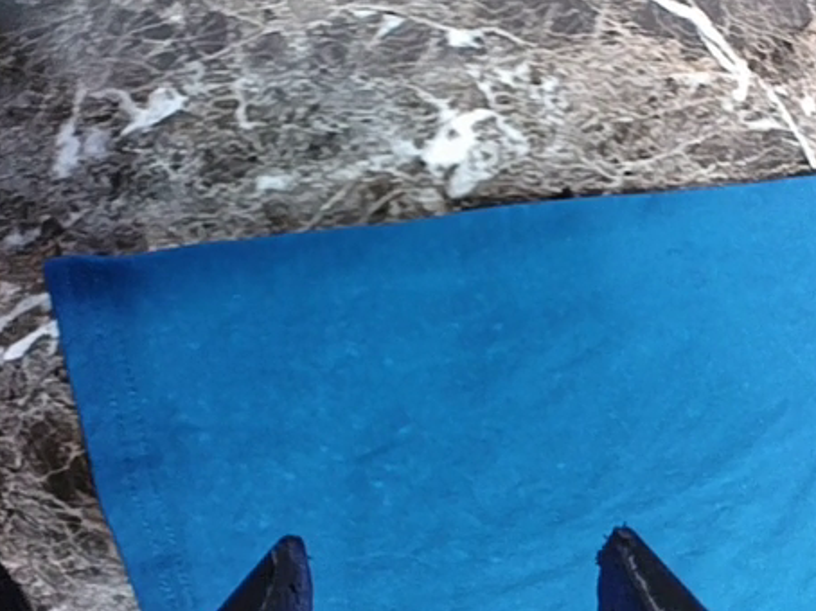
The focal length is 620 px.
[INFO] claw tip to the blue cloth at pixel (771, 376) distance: 17.6 cm
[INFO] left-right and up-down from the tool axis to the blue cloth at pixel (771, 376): right 12.6 cm, down 5.1 cm
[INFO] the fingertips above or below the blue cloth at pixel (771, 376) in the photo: below
